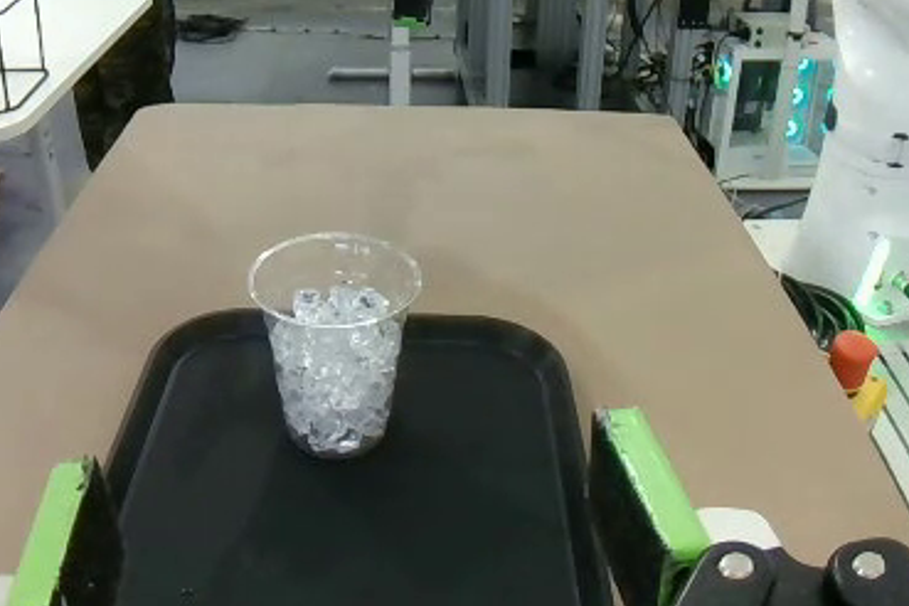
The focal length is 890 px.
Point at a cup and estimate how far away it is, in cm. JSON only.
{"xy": [338, 294], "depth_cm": 49.7}
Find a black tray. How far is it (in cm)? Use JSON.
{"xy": [397, 594], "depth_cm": 41.1}
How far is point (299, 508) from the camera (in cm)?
46.1
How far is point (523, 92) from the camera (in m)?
2.97
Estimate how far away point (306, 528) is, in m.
0.45
